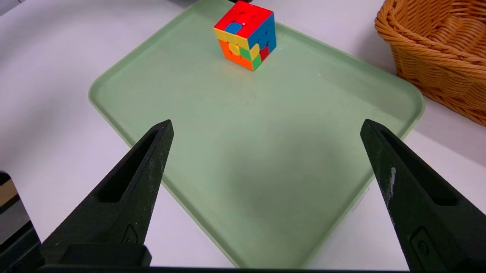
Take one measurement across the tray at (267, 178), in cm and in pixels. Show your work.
Actual span ≈ 27.3 cm
Edges: (178, 200), (309, 37)
Span in the image = √((309 − 178)² + (200 − 37)²) = 209 px
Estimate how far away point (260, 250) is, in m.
0.232
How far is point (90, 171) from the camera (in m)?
0.312
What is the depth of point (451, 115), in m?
0.262
